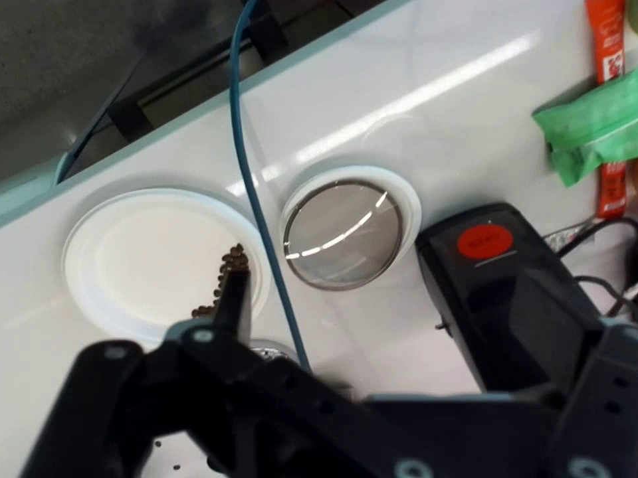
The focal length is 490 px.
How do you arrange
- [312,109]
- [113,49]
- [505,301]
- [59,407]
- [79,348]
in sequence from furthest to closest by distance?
[113,49] → [79,348] → [312,109] → [505,301] → [59,407]

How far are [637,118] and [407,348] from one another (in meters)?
0.362

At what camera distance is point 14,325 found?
54.5 centimetres

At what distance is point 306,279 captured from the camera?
1.754 feet

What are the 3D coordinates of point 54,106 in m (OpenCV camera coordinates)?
(-0.668, -0.336, 1.197)

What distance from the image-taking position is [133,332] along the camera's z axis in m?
0.557

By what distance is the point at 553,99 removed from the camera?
480mm

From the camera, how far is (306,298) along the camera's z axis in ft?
1.903

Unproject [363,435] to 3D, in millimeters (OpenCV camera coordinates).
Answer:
(7, 30, 75)

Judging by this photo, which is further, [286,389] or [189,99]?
[189,99]

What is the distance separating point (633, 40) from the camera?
45.3 cm

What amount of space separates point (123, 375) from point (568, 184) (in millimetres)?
509

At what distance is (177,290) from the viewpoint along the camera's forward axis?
0.547m

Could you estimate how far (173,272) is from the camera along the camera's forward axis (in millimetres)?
532

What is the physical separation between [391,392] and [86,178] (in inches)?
19.33

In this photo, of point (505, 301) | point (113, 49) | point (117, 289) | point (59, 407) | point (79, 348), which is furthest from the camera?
point (113, 49)

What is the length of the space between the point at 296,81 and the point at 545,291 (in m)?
0.339

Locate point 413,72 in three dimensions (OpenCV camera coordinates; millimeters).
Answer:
(84, -149, 445)

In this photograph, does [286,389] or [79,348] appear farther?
[79,348]

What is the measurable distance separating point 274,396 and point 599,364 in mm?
65

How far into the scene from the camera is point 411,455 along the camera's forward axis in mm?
71

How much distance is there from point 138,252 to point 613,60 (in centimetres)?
49.0

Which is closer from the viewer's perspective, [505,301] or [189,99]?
[505,301]
